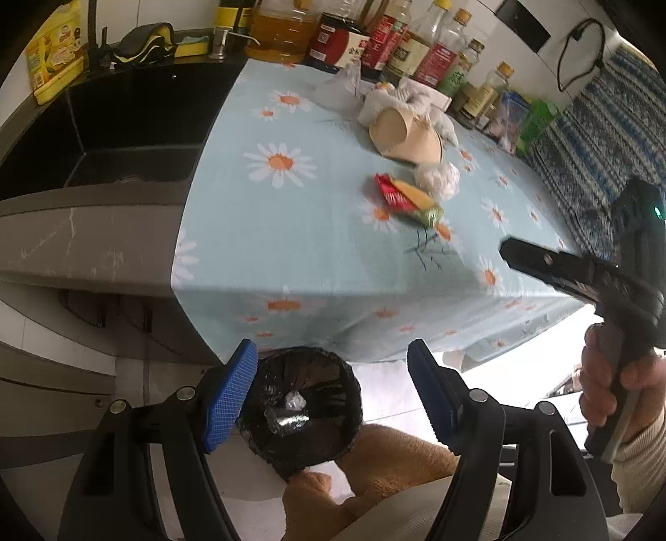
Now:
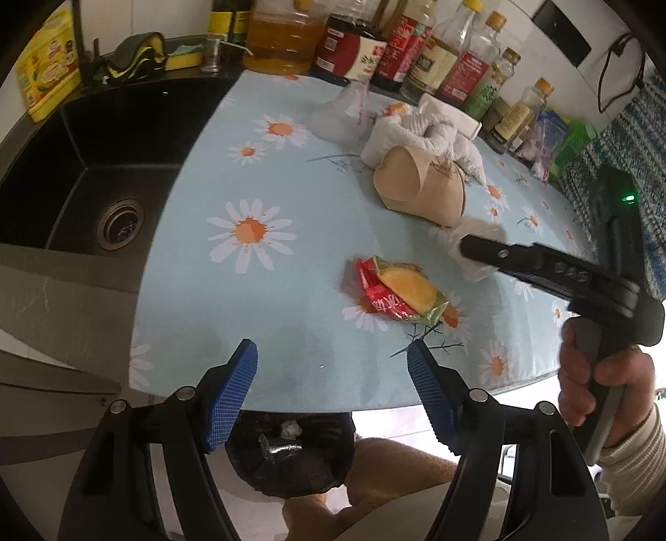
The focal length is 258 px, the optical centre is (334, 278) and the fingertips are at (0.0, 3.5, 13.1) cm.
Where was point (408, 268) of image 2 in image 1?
[408, 184]
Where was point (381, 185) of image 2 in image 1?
[376, 137]
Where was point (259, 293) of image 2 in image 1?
[294, 201]
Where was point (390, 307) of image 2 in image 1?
[399, 201]
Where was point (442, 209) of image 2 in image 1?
[424, 153]
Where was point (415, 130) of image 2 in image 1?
[399, 98]
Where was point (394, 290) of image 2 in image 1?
[402, 191]
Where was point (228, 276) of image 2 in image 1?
[267, 190]
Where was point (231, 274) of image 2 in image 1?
[269, 189]
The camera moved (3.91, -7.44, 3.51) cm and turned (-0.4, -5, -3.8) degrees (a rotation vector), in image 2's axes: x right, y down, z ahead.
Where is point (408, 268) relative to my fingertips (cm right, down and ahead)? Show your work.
Same point in image 1: (408, 184)
Lens distortion: too large to triangulate
Depth by eye ≈ 18.3 cm
Right of the camera ≈ 5.4 cm
Down from the camera ≈ -0.7 cm
From the fingertips = (right, down, depth) - fingertips = (5.4, -0.7, 18.3) - (0.0, 3.5, 13.1) = (5.4, -4.2, 5.2) cm
Between the fingers? no
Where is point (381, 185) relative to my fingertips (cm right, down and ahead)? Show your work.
Same point in image 1: (376, 137)
Lens distortion: too large to triangulate
Depth by eye ≈ 21.4 cm
Right of the camera ≈ 4.1 cm
Down from the camera ≈ -8.1 cm
From the fingertips = (right, down, depth) - fingertips = (4.1, -8.1, 21.4) - (0.0, 3.5, 13.1) = (4.1, -11.6, 8.3) cm
Between the fingers? no
